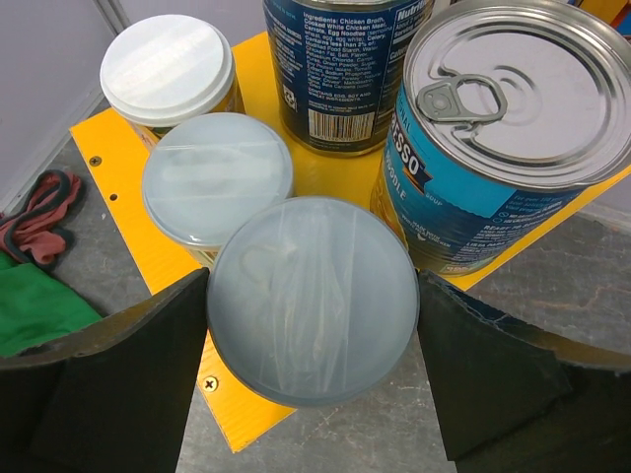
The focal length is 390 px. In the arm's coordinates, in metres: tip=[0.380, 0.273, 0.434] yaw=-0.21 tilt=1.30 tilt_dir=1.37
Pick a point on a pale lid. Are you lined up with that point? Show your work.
Pale lid: pixel (220, 168)
Spot straight below the gripper: (310, 281)
Gap right in the image ≈ -0.041 m
Gap up in the image ≈ 0.052 m
Image right, in the arm's axes = (cos(yaw), sin(yaw)) = (cos(-0.21), sin(-0.21)) = (0.978, -0.208)
Image up, in the arm's axes = (-sin(yaw), cos(yaw)) = (0.208, 0.978)
Move = gap right × image right + gap up × image up = -0.041 × (0.978, -0.208) + 0.052 × (0.208, 0.978) = (-0.029, 0.059) m
Goal = tip + move = (0.380, 0.273) + (-0.029, 0.059) = (0.351, 0.332) m
Length of the move = √((-0.029)² + 0.059²) = 0.066 m
Lined up (within 0.02 m)? 0.066 ≥ 0.02, so no
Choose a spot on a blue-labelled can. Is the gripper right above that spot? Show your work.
Blue-labelled can: pixel (511, 120)
Spot straight below the gripper: (310, 281)
Gap right in the image ≈ 0.070 m
Gap up in the image ≈ 0.046 m
Image right, in the arm's axes = (cos(yaw), sin(yaw)) = (cos(-0.21), sin(-0.21)) = (0.978, -0.208)
Image up, in the arm's axes = (-sin(yaw), cos(yaw)) = (0.208, 0.978)
Move = gap right × image right + gap up × image up = 0.070 × (0.978, -0.208) + 0.046 × (0.208, 0.978) = (0.078, 0.030) m
Goal = tip + move = (0.380, 0.273) + (0.078, 0.030) = (0.458, 0.303) m
Length of the move = √(0.078² + 0.030²) = 0.084 m
Lined up (within 0.02 m)? 0.084 ≥ 0.02, so no
